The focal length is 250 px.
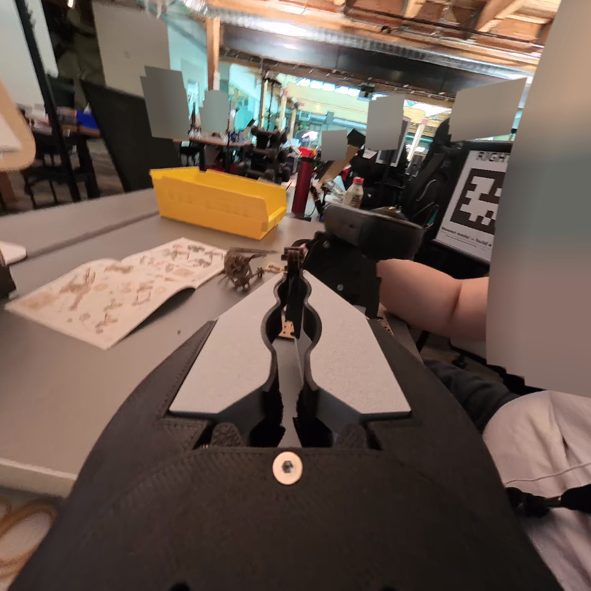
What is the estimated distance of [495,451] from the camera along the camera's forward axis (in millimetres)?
298

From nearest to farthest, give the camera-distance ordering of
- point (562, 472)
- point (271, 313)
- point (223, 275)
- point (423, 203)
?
1. point (271, 313)
2. point (562, 472)
3. point (223, 275)
4. point (423, 203)

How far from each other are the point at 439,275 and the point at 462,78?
22.186 ft

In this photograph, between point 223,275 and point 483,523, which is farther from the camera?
point 223,275

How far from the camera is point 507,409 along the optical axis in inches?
13.05

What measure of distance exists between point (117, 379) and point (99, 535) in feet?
0.753

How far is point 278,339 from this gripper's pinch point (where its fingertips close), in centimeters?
17.9

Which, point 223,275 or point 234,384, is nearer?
point 234,384

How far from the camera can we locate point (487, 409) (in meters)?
0.416

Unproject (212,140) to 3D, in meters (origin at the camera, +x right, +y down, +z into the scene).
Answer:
(-1.306, -2.445, 3.905)

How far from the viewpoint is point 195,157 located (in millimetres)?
4572

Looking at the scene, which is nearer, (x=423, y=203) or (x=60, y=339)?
(x=60, y=339)

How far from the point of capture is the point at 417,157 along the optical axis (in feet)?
11.999

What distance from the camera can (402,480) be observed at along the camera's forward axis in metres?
0.048

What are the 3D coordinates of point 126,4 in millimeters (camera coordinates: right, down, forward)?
(-3378, -5817, 4961)

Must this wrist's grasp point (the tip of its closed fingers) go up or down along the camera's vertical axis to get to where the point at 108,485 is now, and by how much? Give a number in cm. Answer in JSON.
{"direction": "down", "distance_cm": 5.4}

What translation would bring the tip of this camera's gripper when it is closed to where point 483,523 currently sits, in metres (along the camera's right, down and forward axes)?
(0.035, 0.056, -0.107)

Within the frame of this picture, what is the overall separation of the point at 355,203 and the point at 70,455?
3.277ft

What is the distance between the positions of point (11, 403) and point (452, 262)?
1.048 meters

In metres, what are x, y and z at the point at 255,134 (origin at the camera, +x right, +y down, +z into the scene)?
(-0.187, -0.756, 1.160)

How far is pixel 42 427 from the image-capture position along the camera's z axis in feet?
0.603

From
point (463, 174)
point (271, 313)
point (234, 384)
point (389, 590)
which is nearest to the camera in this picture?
point (389, 590)

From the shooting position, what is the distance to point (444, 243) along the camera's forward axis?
2.679 ft

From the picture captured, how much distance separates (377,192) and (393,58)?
4.867m

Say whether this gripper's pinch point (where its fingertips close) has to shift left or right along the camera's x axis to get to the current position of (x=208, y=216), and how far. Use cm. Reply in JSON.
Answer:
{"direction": "left", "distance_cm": 20.9}

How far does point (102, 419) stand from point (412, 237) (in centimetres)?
26.6

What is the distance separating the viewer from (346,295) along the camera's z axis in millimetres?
239
